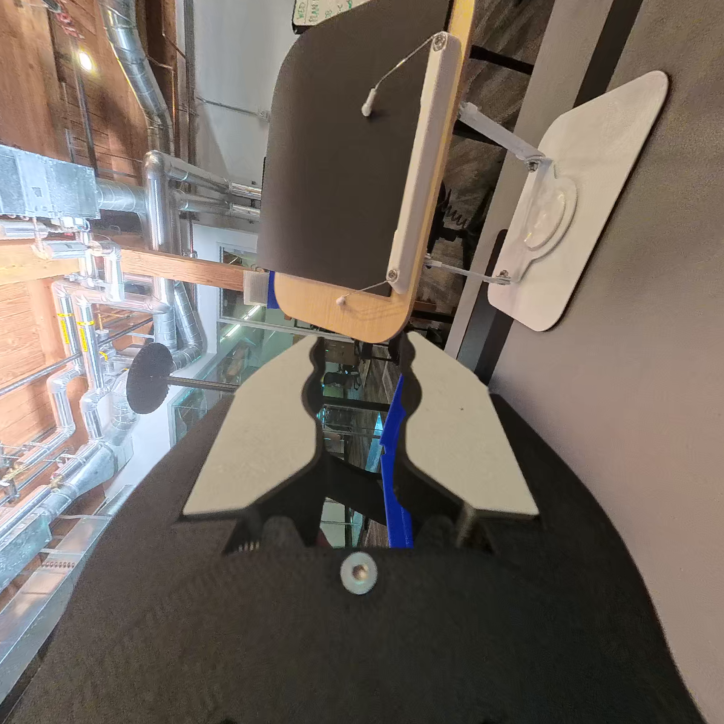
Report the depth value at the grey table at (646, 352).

Approximately 8.9 inches

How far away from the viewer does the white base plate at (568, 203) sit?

Approximately 12.4 inches

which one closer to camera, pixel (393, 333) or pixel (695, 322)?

Pixel (695, 322)

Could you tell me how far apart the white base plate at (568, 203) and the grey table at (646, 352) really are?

Approximately 7.1 inches

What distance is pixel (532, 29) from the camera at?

Approximately 73.3 inches

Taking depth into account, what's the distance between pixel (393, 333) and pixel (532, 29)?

Approximately 106.9 inches

